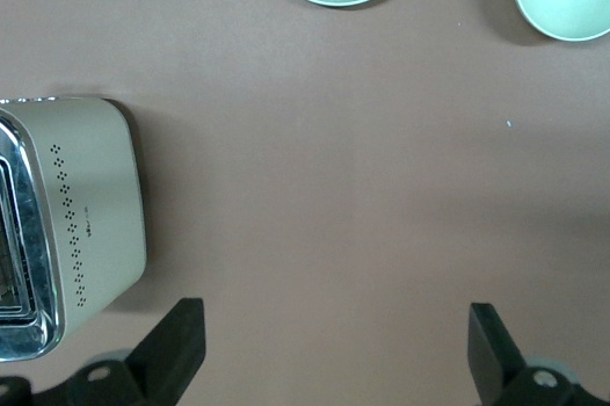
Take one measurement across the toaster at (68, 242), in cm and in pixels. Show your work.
Physical size ≈ 24.8 cm
Endpoints: (68, 98), (68, 334)
Size in the image = 334 - 98 = 236 px
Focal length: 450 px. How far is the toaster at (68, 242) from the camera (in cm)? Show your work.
Distance from the camera = focal length * physical size / size in the image = 450 * 24.8 / 236 = 47.3 cm
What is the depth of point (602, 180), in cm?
55.2
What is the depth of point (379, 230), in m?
0.578
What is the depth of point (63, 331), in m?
0.440
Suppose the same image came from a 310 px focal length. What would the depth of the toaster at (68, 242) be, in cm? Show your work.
Distance from the camera = focal length * physical size / size in the image = 310 * 24.8 / 236 = 32.6 cm
